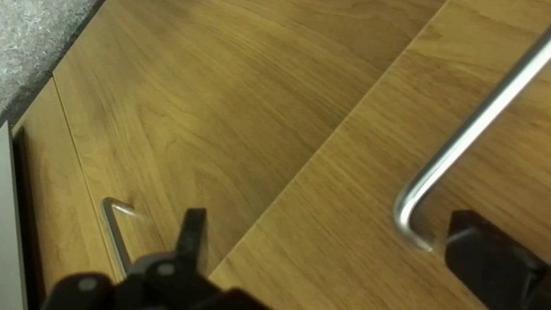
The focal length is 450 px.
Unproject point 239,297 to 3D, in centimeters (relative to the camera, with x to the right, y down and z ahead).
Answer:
(-0.8, 3.1, 9.6)

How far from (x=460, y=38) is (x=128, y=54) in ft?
1.361

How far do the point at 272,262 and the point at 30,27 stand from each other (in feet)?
2.442

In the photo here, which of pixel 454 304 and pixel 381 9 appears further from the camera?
pixel 381 9

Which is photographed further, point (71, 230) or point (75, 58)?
point (75, 58)

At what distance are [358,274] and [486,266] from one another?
0.188 ft

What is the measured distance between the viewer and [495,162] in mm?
177

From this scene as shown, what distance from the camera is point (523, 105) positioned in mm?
181

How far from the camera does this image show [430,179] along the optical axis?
0.155 meters

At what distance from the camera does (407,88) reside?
216 mm

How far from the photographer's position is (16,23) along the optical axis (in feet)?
2.446

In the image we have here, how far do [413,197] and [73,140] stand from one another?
18.03 inches

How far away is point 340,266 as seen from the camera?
0.193 m

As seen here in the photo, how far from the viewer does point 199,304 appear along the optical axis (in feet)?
0.310

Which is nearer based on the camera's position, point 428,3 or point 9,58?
point 428,3

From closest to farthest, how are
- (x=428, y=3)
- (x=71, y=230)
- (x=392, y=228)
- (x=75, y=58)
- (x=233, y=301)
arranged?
(x=233, y=301) < (x=392, y=228) < (x=428, y=3) < (x=71, y=230) < (x=75, y=58)

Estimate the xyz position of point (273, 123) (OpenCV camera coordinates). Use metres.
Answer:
(-0.002, -0.022, 0.313)

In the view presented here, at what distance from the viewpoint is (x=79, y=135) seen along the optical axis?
51.1 cm

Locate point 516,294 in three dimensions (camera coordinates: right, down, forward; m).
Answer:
(0.065, 0.038, 0.127)

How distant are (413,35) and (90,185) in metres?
0.327

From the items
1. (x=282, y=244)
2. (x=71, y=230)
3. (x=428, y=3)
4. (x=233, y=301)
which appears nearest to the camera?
(x=233, y=301)

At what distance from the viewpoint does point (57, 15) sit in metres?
0.773

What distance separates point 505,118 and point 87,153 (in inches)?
16.27
